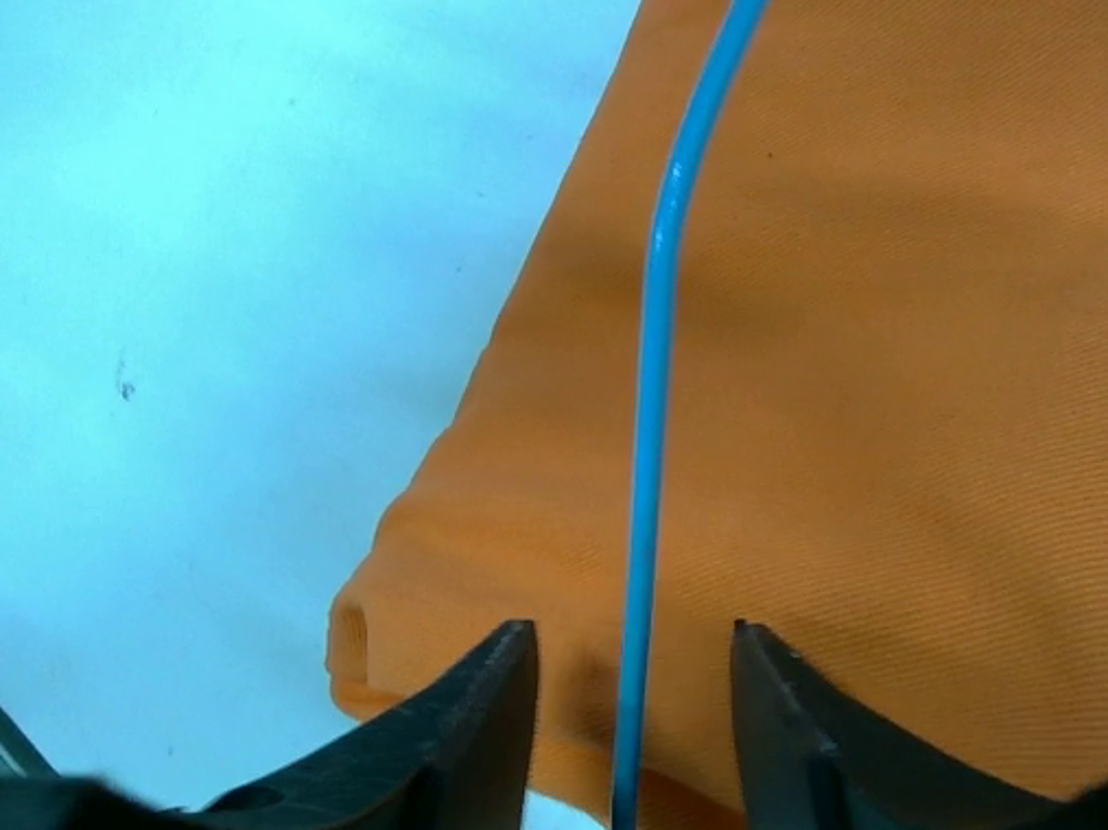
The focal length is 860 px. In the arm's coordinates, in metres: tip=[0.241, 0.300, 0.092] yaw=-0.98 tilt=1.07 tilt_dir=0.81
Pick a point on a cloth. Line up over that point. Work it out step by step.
Cloth: pixel (1004, 442)
Spot straight below the gripper: (682, 645)
Offset right in the picture ≈ 0.063 m
Offset up in the picture ≈ 0.036 m
Picture right, in the arm's axes = (cos(yaw), sin(yaw)) = (cos(-0.98), sin(-0.98)) = (0.557, -0.830)
Picture up, in the arm's axes = (-sin(yaw), cos(yaw)) = (0.830, 0.557)
Move = offset right × picture right + offset up × picture up = 0.063 × (0.557, -0.830) + 0.036 × (0.830, 0.557) = (0.065, -0.032) m
Target = tip + move = (0.241, 0.300) + (0.065, -0.032) = (0.306, 0.268) m
Distance to move = √(0.065² + (-0.032)²) = 0.072 m
Lined up to begin with (within 0.02 m)? 0.072 ≥ 0.02, so no
